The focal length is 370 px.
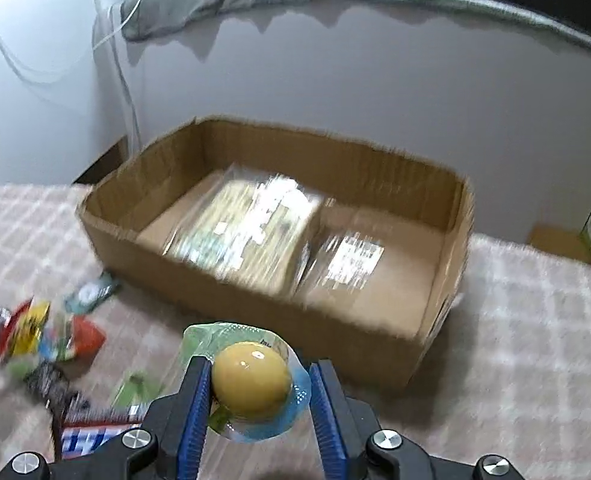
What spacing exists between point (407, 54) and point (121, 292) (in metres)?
0.595

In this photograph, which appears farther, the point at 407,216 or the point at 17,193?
the point at 17,193

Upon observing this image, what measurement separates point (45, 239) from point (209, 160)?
0.189 meters

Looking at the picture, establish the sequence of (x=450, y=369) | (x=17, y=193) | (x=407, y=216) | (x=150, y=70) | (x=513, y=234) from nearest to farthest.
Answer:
1. (x=450, y=369)
2. (x=407, y=216)
3. (x=17, y=193)
4. (x=150, y=70)
5. (x=513, y=234)

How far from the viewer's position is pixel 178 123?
76.7cm

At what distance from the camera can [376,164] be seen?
30.0 centimetres

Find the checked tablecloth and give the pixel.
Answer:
(555, 346)

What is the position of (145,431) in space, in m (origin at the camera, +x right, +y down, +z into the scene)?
(-0.033, 0.043, 0.071)

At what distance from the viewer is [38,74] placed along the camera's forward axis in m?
0.498

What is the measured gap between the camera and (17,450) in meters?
0.155

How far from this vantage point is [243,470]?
0.167 metres

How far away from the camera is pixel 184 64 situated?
67.3cm

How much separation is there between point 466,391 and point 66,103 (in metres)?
0.763

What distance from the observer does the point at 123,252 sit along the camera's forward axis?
23.0 cm

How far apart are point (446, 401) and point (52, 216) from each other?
0.403m

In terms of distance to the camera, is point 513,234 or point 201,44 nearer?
point 201,44

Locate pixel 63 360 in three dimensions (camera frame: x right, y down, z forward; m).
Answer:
(-0.161, 0.082, 0.212)

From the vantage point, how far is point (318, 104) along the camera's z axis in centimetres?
68.3
